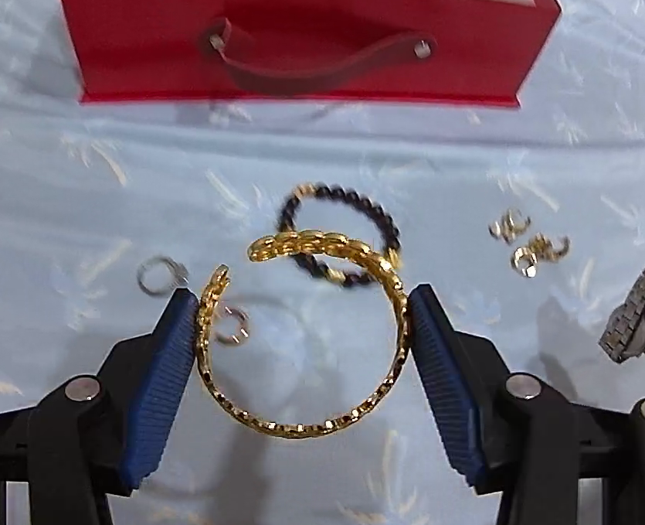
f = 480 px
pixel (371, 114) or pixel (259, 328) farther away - pixel (371, 114)
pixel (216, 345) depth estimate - 20.8 cm
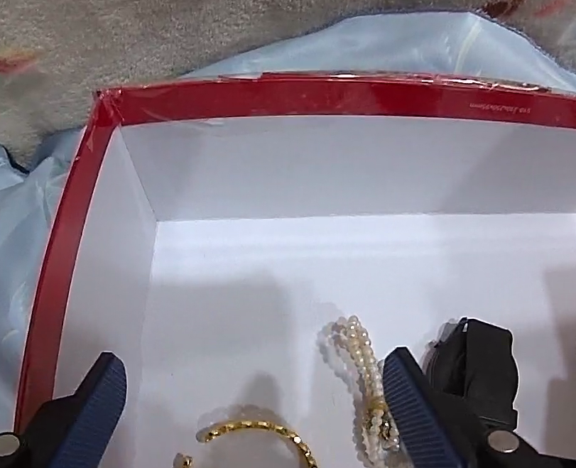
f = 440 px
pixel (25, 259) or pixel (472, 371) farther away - pixel (25, 259)
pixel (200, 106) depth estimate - 16.0 cm
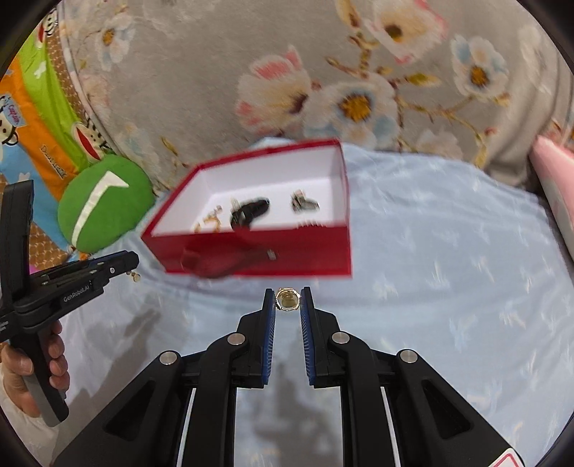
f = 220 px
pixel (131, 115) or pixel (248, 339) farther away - pixel (131, 115)
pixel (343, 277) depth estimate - 28.6 cm
